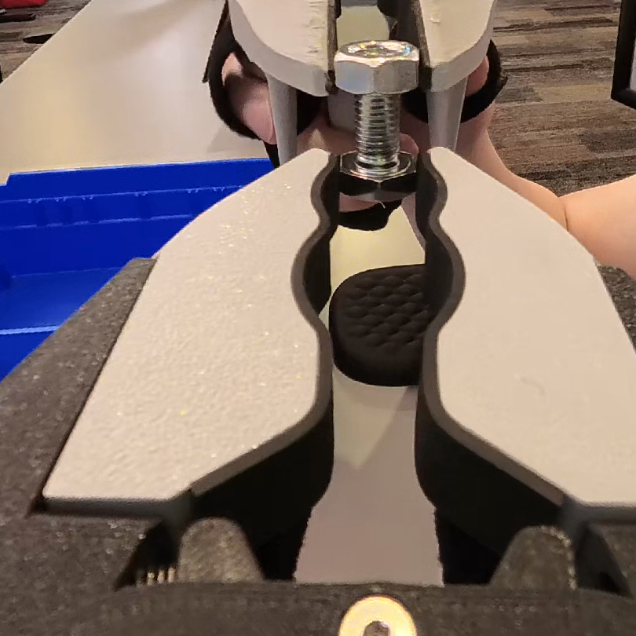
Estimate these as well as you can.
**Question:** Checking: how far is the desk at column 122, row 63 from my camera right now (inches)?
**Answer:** approximately 47.4 inches

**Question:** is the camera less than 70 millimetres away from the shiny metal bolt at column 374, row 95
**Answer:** no

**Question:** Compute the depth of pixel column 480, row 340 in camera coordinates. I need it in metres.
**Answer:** approximately 0.082 metres

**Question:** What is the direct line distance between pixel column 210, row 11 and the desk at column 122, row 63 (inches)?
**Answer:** approximately 14.8 inches

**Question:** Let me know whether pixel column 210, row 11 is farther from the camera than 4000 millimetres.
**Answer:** no

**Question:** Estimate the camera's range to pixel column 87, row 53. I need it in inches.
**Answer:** approximately 49.4 inches

